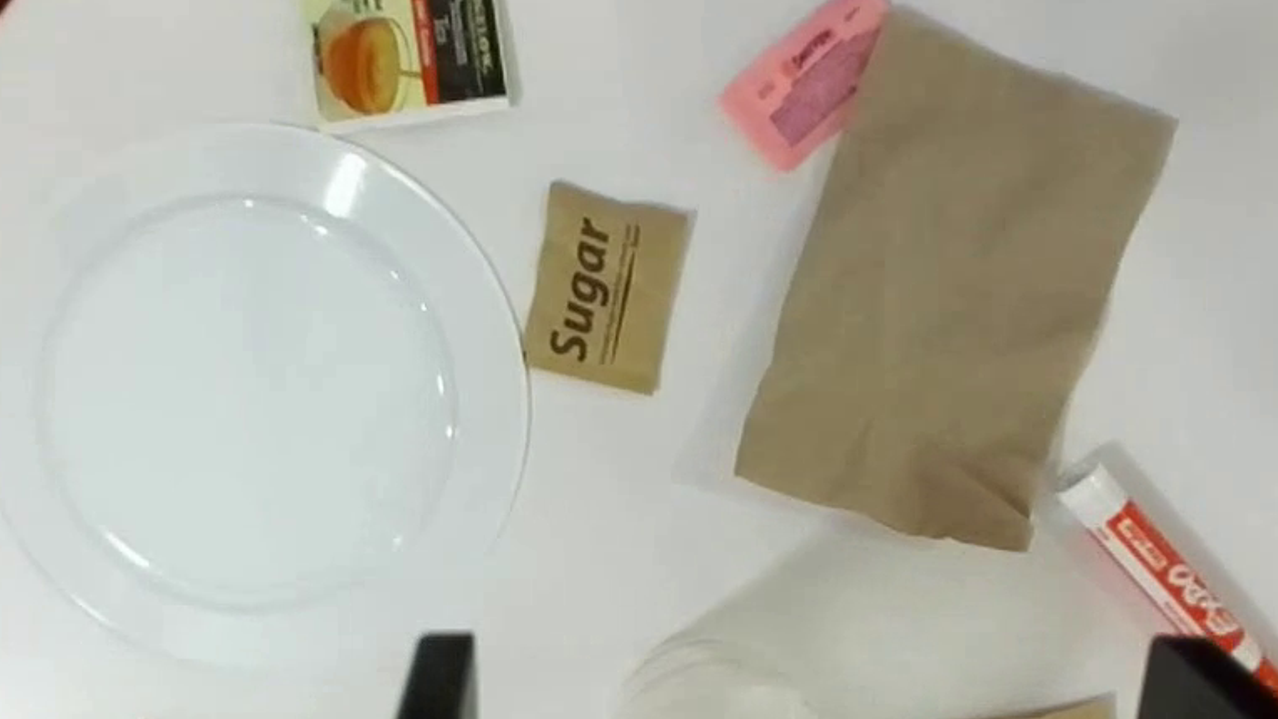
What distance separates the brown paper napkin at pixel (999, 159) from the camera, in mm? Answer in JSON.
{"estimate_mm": 418}
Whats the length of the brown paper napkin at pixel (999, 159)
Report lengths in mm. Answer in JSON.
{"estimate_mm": 160}
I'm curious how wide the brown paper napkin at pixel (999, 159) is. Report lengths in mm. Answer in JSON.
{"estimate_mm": 106}
